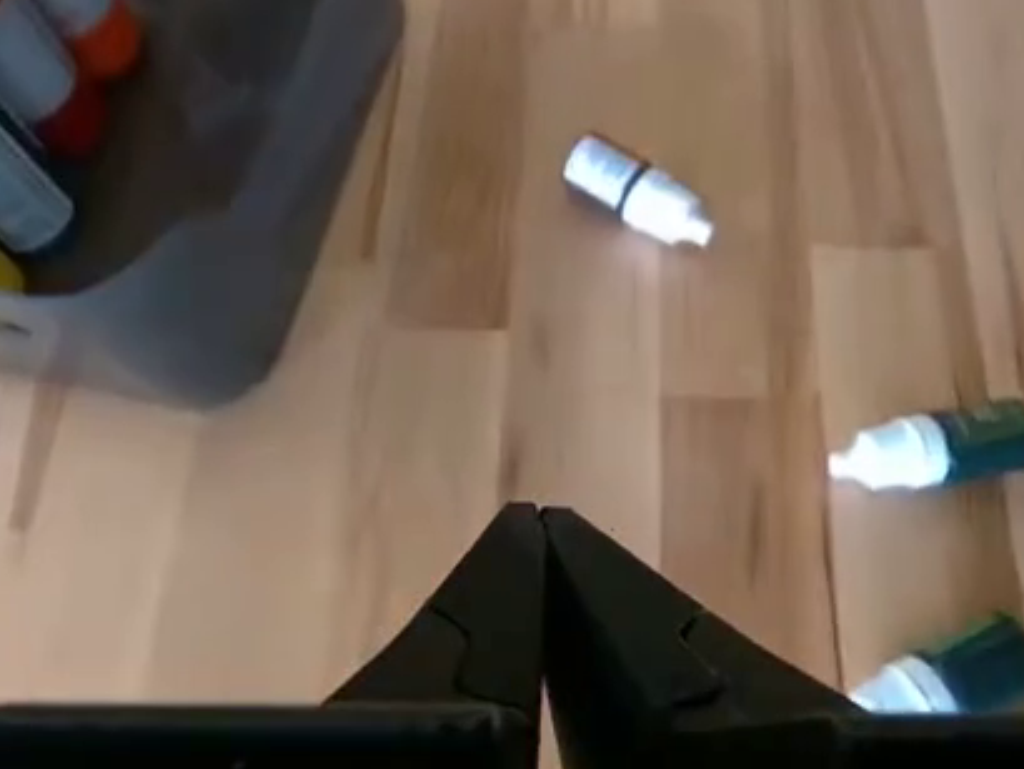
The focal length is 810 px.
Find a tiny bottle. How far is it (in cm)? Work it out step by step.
Position in the image: (634, 189)
Endpoints: (570, 155), (711, 236)
Span in the image = sqrt((711 - 570)^2 + (236 - 155)^2) = 163 px
True span ≈ 4.9 cm
Depth = focal length * true span / span in the image = 810 * 4.9 / 163 = 24.3 cm
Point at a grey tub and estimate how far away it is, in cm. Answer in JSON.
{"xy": [171, 249], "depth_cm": 18.1}
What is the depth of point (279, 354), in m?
0.247
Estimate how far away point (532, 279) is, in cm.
24.8
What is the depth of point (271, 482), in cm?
23.2
